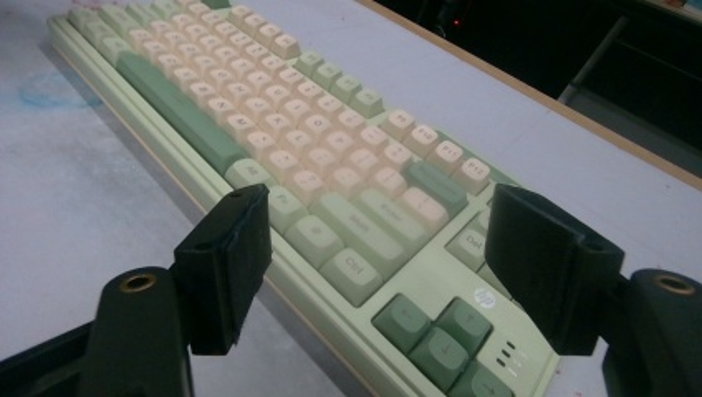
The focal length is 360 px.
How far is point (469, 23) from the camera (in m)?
1.75
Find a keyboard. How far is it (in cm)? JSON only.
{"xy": [249, 113], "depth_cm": 21.4}
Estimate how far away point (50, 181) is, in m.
0.18
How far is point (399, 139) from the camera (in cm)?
22.6
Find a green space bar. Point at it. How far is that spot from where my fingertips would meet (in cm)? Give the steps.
Where the fingertips would meet: at (378, 219), depth ≈ 11.2 cm
Green space bar: at (207, 138), depth ≈ 18.8 cm
Forward = object depth - fingertip depth = 18.8 - 11.2 = 7.6 cm
Right of the fingertips ≈ -8.3 cm
Down from the fingertips ≈ -3.8 cm
Distance = √(forward² + right² + down²) = √(7.6² + (-8.3)² + (-3.8)²) = 11.9 cm
